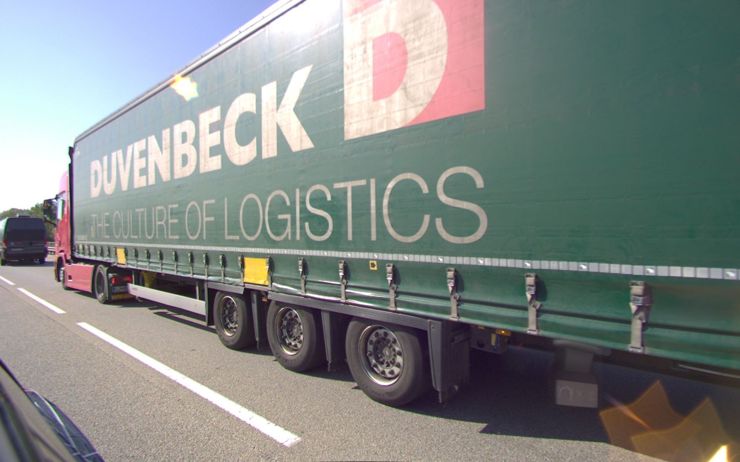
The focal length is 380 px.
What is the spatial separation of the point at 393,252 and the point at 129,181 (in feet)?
21.5

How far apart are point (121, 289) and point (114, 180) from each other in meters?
2.27

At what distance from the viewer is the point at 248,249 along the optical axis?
15.0 ft

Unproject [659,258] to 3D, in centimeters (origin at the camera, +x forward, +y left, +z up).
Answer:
(206, -158, -15)

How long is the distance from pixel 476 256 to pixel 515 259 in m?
0.27

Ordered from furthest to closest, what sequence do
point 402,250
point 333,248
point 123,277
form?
point 123,277 > point 333,248 > point 402,250

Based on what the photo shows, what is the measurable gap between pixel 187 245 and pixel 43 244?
23.2 m

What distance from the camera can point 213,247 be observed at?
523 cm

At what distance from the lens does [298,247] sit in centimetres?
404

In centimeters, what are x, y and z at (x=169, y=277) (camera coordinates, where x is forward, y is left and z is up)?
(750, 380, -90)

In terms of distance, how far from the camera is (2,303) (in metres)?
8.98

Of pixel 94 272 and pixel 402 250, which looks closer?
pixel 402 250

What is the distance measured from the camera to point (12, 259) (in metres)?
21.5

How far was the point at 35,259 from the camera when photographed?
22213 mm

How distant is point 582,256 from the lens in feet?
7.29

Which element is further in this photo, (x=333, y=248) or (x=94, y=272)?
(x=94, y=272)

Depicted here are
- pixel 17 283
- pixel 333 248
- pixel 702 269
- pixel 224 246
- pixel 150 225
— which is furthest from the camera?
pixel 17 283

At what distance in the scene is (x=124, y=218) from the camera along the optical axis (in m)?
7.48

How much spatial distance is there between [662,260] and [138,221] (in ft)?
24.9

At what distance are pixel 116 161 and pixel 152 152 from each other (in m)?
1.85

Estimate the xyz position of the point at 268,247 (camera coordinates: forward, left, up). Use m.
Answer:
(4.35, 1.09, -0.20)

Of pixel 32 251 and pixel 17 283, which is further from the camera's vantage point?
pixel 32 251

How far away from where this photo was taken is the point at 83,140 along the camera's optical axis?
9.46 m
